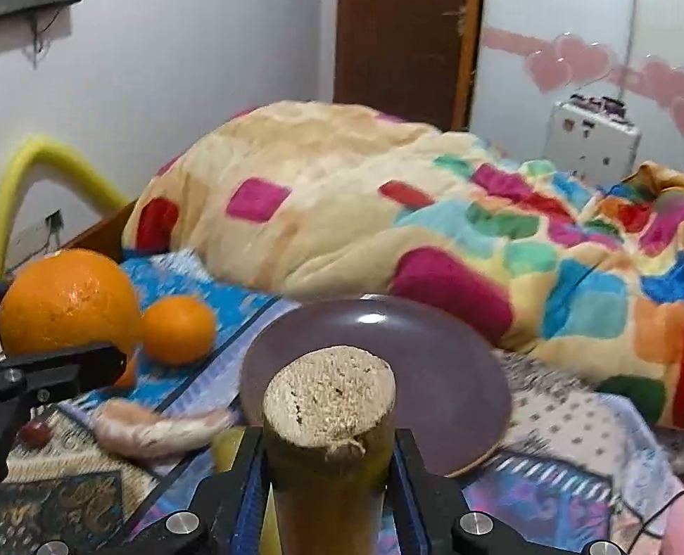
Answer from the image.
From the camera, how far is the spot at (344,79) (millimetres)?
2688 mm
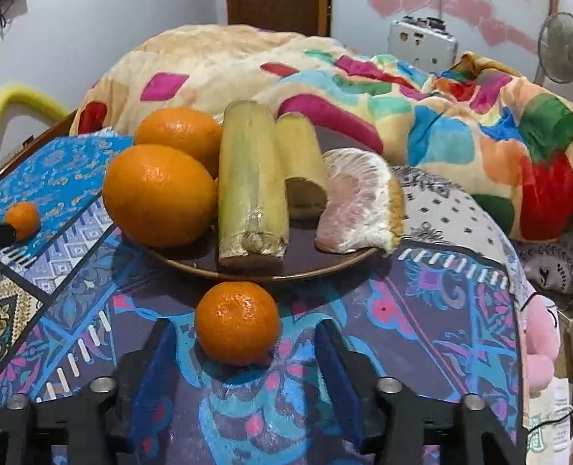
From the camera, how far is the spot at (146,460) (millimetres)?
87 mm
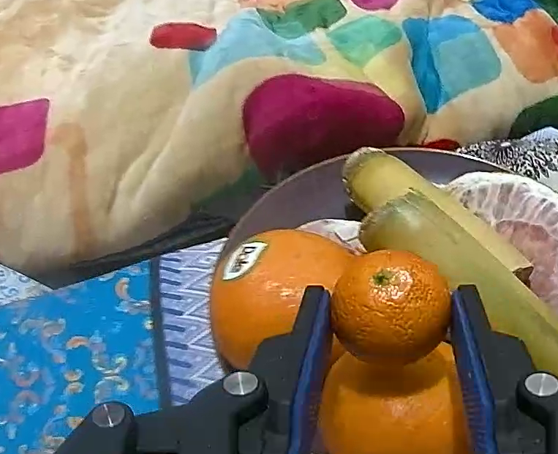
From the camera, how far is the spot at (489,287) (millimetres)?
145 mm
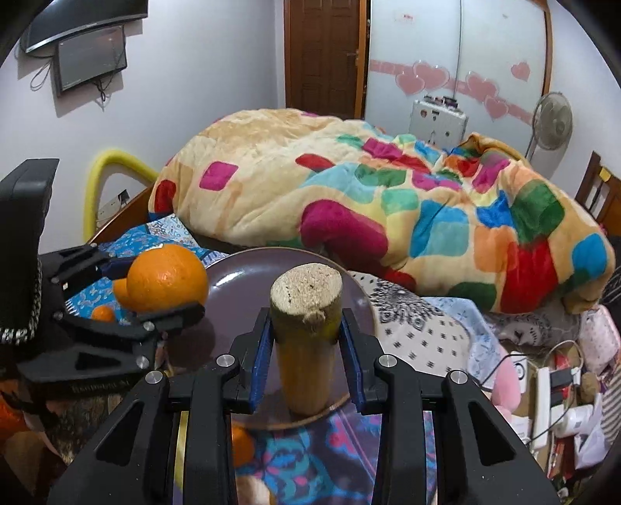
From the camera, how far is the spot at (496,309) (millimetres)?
343 mm
